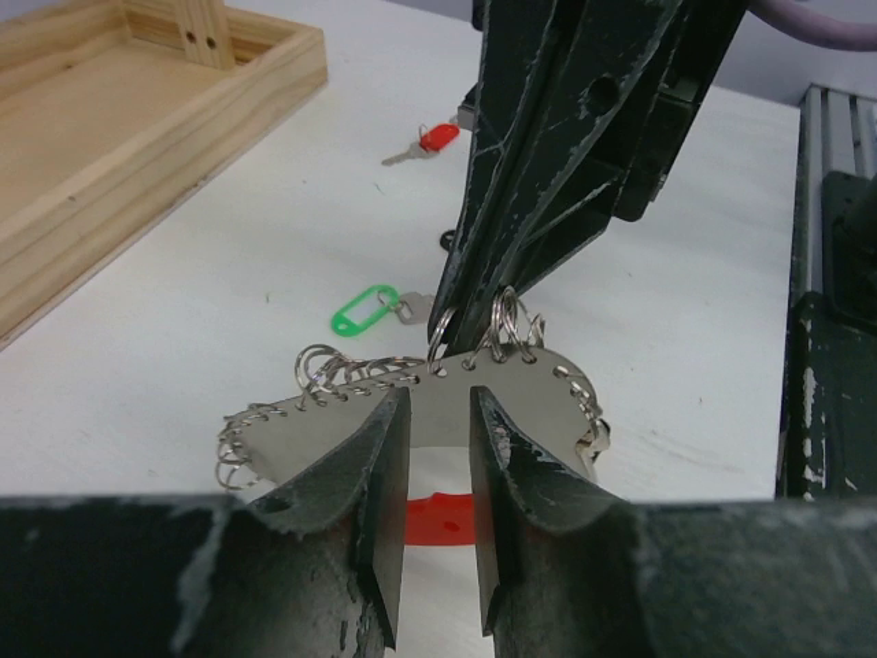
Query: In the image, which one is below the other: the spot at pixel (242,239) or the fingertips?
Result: the fingertips
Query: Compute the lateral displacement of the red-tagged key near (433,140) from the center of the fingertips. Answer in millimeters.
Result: 6 left
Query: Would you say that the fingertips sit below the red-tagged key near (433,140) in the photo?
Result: yes
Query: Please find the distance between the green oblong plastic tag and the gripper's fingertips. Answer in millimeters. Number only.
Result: 181
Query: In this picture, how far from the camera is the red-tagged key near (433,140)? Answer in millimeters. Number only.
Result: 461
